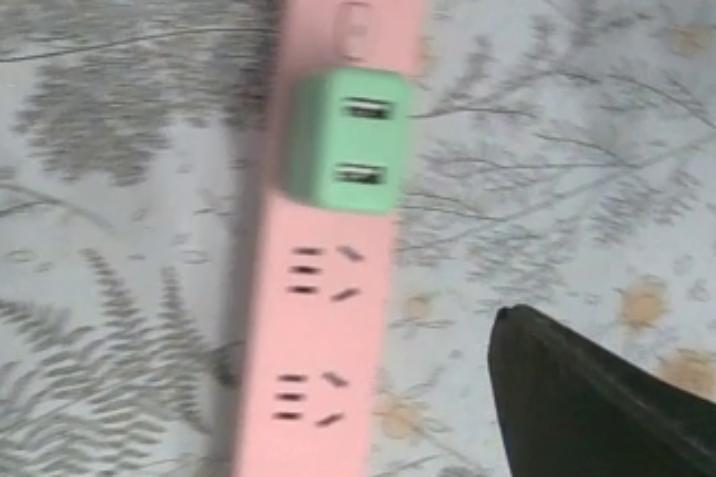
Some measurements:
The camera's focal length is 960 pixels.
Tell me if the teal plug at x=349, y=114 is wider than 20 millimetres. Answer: Yes.
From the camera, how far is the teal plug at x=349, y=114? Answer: About 26.2 centimetres.
